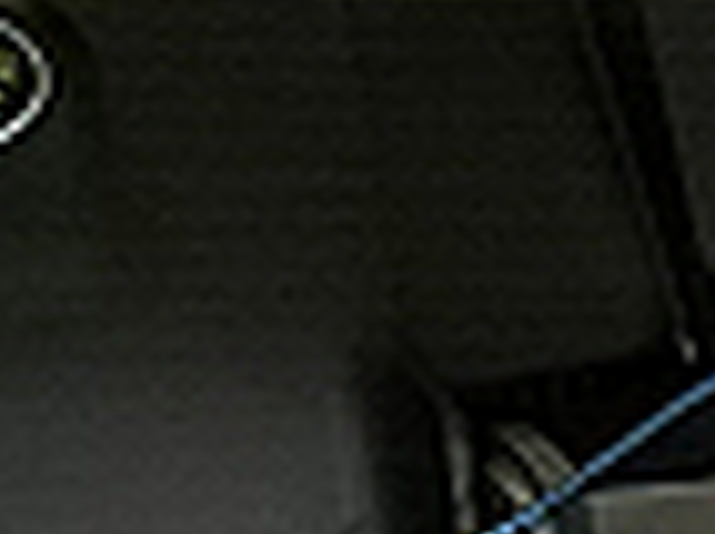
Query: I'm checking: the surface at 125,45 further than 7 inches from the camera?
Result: yes
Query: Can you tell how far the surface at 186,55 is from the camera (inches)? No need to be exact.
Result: 17 inches
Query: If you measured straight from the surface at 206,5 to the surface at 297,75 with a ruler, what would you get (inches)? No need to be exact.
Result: 2 inches
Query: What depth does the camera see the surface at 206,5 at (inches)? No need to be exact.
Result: 18 inches
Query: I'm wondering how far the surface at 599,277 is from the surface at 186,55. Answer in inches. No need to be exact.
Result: 10 inches
